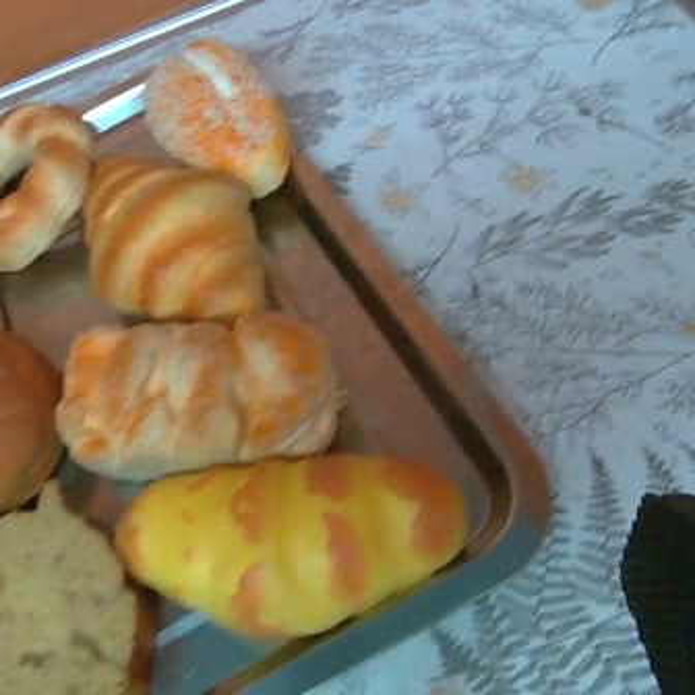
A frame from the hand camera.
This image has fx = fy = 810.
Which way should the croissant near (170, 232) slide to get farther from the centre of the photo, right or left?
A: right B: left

B

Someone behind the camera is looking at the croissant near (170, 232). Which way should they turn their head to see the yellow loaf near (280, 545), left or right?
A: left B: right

B

